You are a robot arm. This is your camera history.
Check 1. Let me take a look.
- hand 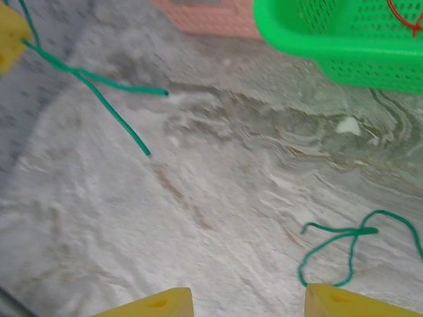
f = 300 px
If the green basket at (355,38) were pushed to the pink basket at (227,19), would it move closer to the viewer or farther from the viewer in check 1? farther
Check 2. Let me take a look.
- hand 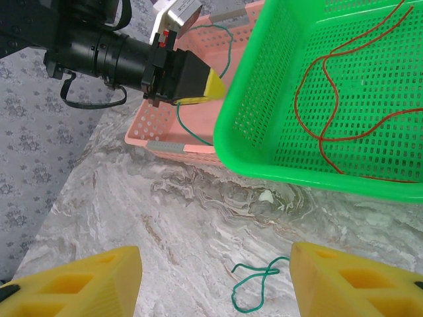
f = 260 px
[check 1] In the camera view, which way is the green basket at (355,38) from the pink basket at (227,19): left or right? right
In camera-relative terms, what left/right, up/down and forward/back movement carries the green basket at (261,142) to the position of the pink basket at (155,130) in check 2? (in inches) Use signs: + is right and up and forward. (-7.1, 1.2, 4.2)
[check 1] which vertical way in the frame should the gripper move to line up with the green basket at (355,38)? up
